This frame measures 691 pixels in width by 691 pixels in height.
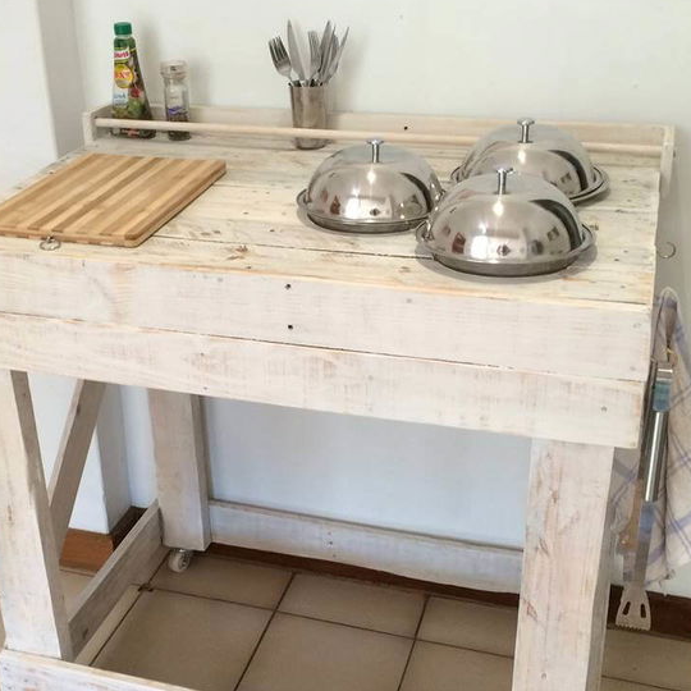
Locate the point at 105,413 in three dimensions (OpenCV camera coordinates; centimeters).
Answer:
(-47, 13, 211)

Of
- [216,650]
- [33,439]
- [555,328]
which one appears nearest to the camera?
[555,328]

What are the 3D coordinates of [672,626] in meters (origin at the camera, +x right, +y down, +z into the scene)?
(0.60, 0.52, 2.02)

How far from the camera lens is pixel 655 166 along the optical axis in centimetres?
161

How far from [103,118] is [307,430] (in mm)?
681

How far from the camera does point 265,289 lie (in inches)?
50.1

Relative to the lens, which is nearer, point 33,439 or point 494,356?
point 494,356

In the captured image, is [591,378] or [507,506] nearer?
[591,378]

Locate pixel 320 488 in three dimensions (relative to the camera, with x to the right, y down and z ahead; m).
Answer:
(-0.05, 0.28, 2.12)

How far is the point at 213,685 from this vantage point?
6.22ft

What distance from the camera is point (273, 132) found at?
169 cm

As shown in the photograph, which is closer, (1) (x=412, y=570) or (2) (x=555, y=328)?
(2) (x=555, y=328)

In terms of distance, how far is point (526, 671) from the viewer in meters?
1.40

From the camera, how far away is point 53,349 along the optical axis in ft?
4.56

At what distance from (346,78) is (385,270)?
624 mm

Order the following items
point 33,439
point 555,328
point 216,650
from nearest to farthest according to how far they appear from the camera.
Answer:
point 555,328
point 33,439
point 216,650

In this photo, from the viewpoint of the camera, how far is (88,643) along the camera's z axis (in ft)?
6.45

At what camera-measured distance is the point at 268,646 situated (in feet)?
6.53

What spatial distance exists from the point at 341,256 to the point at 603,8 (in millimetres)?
638

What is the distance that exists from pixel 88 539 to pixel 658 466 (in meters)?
1.22

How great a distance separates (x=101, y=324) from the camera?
135 cm

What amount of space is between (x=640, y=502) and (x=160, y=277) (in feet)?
2.54

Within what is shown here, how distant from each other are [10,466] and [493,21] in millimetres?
977
